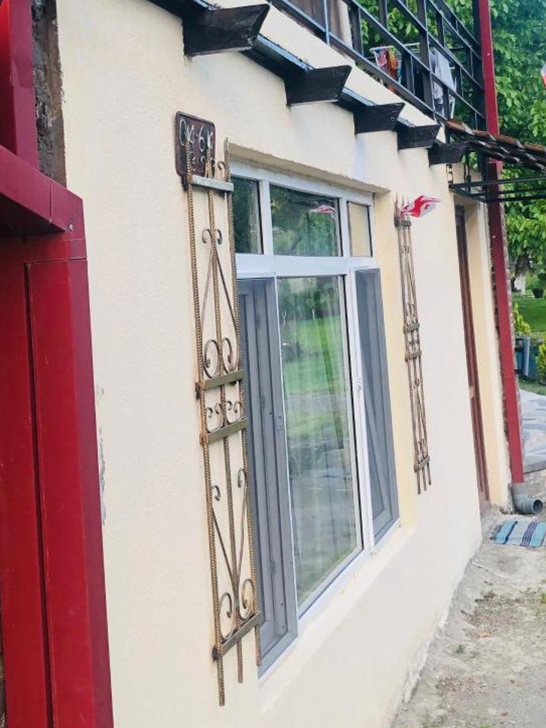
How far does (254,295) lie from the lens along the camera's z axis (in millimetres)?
3692

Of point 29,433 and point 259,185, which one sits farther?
point 259,185

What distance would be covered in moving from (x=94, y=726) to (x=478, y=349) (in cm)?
749

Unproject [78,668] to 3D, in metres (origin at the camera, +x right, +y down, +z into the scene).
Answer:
(-0.37, 0.58, 2.13)

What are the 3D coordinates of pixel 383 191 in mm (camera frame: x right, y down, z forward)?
(593, -931, 5503)

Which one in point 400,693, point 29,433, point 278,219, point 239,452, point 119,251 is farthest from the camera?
point 400,693

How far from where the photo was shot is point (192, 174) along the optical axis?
9.55 ft

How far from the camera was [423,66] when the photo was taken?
263 inches

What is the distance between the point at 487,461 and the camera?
911 cm

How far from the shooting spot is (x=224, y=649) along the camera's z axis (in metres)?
3.01

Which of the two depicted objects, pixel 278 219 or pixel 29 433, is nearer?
pixel 29 433

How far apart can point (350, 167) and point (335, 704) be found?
228 centimetres

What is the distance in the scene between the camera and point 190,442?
2.88 meters

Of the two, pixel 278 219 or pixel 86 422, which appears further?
pixel 278 219

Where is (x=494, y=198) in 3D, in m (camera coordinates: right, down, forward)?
(1.97, -1.47, 9.03)

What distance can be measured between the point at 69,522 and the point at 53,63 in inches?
38.1

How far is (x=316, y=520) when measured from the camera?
4.32 metres

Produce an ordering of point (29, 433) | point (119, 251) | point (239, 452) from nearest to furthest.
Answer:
1. point (29, 433)
2. point (119, 251)
3. point (239, 452)

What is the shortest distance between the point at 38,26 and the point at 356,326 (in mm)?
3097

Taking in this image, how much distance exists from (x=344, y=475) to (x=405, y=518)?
3.11ft

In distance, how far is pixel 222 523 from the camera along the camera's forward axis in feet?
10.0

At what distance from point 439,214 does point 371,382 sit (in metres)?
2.22

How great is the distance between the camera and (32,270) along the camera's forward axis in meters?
2.09
